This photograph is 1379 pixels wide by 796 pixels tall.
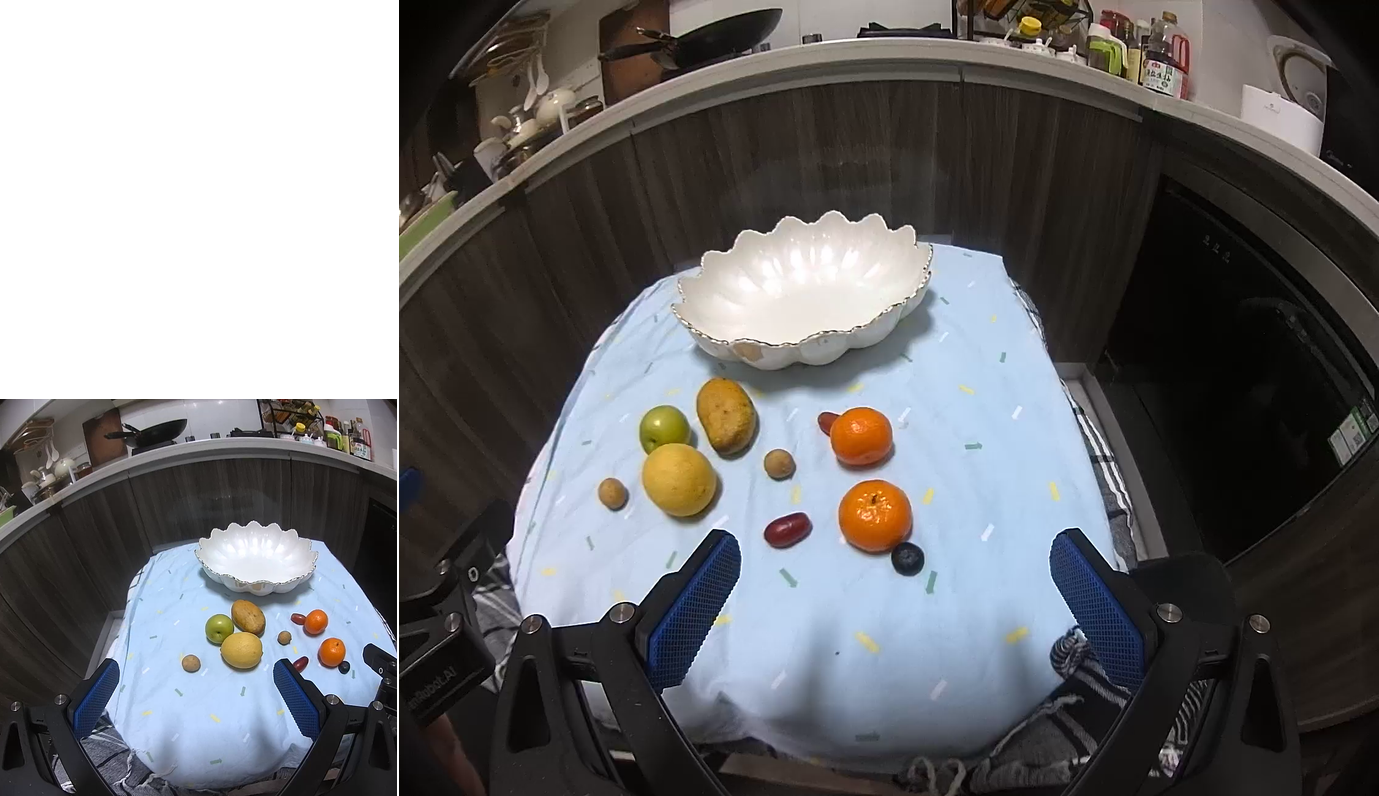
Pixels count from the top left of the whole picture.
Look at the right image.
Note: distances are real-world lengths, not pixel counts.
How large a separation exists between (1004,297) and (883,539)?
0.314 metres

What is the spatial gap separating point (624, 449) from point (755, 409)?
0.462ft

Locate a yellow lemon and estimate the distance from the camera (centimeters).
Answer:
(680, 479), 22.8 centimeters

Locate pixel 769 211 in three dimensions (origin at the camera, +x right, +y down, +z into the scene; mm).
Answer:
(-227, -382, 583)

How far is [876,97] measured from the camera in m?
0.433

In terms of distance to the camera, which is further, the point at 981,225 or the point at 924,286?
the point at 981,225

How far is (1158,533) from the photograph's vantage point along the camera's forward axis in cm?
62.1

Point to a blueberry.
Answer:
[908,560]

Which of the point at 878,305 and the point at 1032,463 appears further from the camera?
the point at 878,305

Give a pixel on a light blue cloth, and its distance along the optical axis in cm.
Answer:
[981,393], 32.2 cm

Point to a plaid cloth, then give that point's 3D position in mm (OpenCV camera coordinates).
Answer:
(1097, 453), at (170, 26, 284)

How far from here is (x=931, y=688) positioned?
7.05 inches

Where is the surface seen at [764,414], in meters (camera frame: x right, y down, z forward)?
(-0.112, -0.006, 0.316)

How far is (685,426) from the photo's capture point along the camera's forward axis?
0.921 feet

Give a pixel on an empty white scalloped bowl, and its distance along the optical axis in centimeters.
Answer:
(792, 356), 30.3 centimeters

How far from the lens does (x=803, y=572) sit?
0.748 ft

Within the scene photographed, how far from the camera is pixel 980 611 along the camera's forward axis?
209 mm

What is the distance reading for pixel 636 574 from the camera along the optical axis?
217 millimetres

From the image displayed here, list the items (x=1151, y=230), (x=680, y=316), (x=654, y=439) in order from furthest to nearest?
(x=1151, y=230)
(x=680, y=316)
(x=654, y=439)

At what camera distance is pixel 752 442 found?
29.7 cm

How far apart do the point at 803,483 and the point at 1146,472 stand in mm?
739

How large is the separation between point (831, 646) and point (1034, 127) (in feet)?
2.439
